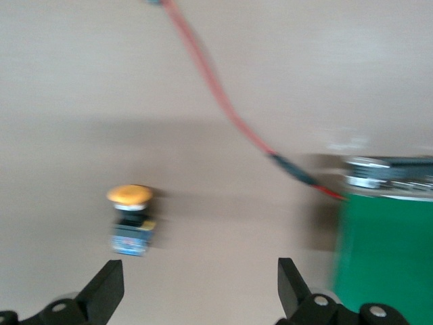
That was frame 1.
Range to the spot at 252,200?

0.303 m

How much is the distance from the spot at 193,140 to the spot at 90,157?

0.127 m

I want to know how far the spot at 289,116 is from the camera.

0.274 m

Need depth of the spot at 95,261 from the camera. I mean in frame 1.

0.350 m

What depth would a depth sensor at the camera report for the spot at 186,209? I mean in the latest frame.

0.315 m

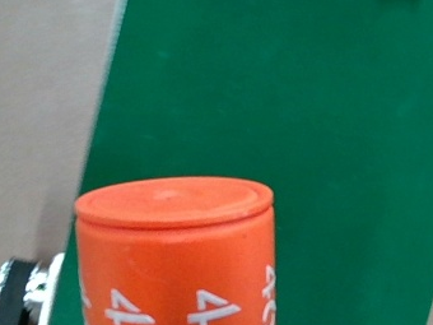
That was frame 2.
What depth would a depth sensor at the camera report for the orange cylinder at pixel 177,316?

0.097 m

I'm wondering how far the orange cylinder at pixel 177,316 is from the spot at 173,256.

0.012 m

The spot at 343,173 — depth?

0.192 m

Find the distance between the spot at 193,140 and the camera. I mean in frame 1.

0.291 m

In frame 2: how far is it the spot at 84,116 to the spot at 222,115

0.092 m

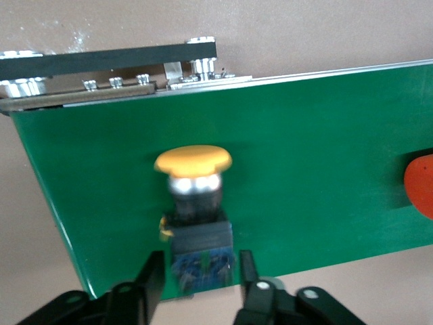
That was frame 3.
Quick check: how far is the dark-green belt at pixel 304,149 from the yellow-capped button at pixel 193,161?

0.078 m

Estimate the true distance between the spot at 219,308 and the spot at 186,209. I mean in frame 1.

0.149 m

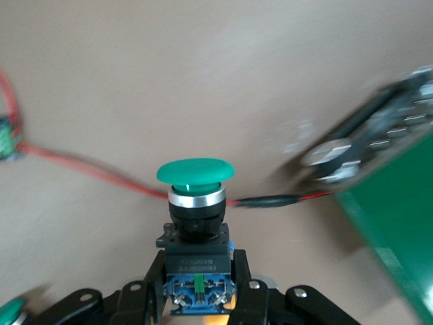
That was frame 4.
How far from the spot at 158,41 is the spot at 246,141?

0.112 m

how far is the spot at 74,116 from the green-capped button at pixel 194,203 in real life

0.156 m

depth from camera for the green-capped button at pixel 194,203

0.127 m

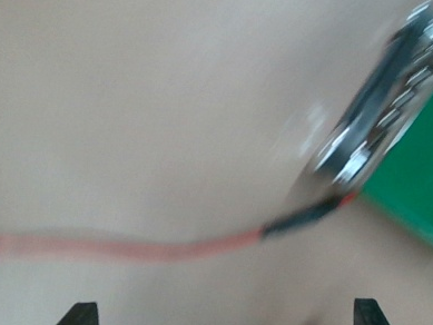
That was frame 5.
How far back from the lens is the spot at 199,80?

0.298 m

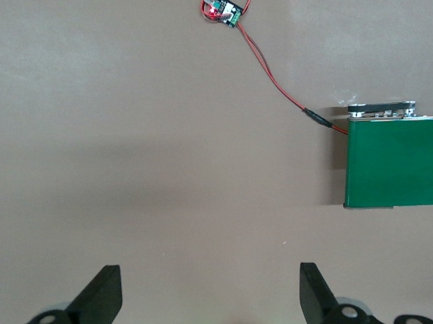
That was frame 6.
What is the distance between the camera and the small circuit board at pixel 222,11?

0.501 m

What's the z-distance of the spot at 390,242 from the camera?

0.596 m

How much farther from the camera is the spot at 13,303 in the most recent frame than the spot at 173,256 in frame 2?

0.590 m

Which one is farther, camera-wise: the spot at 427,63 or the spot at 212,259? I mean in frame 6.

the spot at 212,259

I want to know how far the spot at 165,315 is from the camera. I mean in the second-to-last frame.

0.320 m

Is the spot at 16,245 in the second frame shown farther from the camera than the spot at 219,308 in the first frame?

no

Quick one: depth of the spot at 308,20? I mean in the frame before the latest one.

0.290 m

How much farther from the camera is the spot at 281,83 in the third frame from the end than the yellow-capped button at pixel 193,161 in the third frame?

0.094 m

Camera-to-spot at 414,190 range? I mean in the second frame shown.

0.195 m

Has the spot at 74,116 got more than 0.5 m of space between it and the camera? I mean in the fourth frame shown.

no

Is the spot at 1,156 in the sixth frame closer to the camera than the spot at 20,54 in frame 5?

no

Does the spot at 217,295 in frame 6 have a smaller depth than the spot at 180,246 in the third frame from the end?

no

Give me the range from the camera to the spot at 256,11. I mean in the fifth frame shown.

0.291 m

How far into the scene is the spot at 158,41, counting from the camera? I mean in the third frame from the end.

0.215 m

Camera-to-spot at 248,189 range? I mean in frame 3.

0.174 m

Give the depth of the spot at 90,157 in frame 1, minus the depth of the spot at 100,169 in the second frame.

0.127 m

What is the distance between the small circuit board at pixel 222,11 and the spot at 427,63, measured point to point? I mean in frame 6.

0.370 m

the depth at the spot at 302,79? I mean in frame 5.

0.295 m

